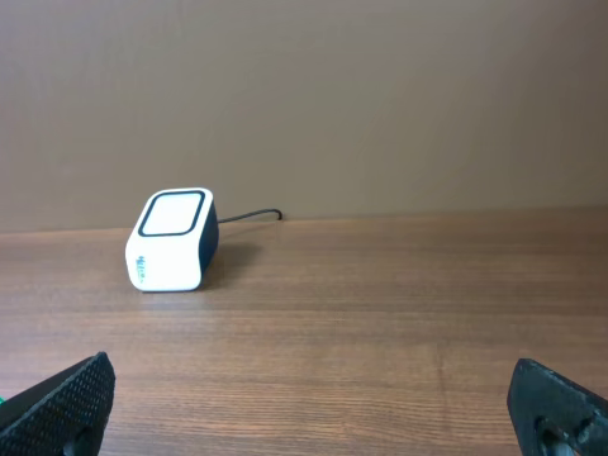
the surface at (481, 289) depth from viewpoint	43.1 cm.
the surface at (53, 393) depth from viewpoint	7.5 cm.
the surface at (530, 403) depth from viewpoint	8.5 cm.
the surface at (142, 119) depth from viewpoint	60.6 cm.
